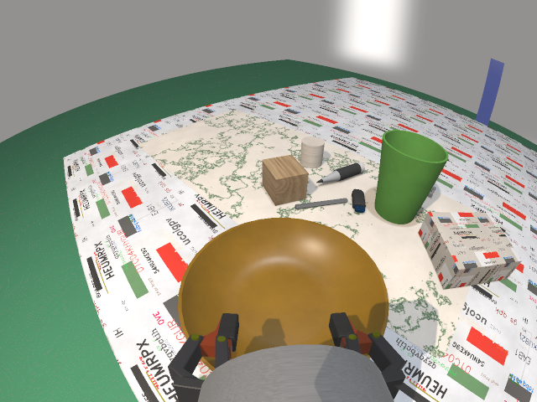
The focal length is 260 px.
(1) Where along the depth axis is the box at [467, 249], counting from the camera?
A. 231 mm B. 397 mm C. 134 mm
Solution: A
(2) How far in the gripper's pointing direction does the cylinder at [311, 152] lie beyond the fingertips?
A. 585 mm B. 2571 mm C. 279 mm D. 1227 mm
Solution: C
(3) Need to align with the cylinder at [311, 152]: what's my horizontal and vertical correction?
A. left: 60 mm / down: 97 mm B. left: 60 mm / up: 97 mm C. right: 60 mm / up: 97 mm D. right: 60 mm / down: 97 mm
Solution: C
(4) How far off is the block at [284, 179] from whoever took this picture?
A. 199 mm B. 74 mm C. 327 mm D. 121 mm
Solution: C
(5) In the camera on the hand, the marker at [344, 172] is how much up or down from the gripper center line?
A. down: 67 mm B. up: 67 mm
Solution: B
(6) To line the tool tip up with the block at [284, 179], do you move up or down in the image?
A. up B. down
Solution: A
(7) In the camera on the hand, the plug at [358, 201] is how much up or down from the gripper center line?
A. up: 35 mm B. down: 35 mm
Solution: A
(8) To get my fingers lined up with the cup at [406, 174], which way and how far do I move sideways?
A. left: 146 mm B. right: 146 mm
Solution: B
